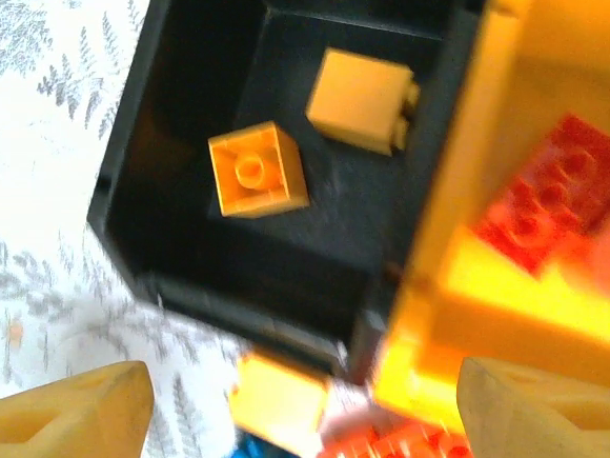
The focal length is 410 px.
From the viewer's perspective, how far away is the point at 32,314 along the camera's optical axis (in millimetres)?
257

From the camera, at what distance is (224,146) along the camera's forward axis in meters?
0.182

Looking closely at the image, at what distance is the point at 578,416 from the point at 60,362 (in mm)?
272

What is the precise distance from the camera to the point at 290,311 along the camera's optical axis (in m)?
0.204

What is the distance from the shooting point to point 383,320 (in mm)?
129

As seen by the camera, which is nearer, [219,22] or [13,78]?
[219,22]

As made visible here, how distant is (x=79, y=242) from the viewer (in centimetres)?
25.0

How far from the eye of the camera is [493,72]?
123 millimetres

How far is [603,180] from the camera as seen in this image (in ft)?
0.535

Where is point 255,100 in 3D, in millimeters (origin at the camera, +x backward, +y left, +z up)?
(-223, 27, 70)

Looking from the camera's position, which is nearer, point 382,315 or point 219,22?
point 382,315

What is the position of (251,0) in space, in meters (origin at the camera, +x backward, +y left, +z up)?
(-0.205, 0.027, 0.116)

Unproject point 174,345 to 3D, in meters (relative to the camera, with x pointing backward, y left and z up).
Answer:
(-0.233, 0.074, -0.066)

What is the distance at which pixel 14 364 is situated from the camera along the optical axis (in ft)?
0.851

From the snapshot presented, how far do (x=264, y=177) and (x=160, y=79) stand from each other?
0.188ft

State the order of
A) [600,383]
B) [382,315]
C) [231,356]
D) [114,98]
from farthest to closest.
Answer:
[114,98]
[231,356]
[600,383]
[382,315]

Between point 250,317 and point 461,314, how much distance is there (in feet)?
0.320

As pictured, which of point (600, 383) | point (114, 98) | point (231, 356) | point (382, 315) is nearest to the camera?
point (382, 315)

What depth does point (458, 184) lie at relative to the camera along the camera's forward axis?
12.4cm

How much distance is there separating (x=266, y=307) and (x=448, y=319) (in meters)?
0.086

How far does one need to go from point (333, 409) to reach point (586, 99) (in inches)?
7.43

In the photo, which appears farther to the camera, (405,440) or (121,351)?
(121,351)

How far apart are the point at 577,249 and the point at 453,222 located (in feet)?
0.246
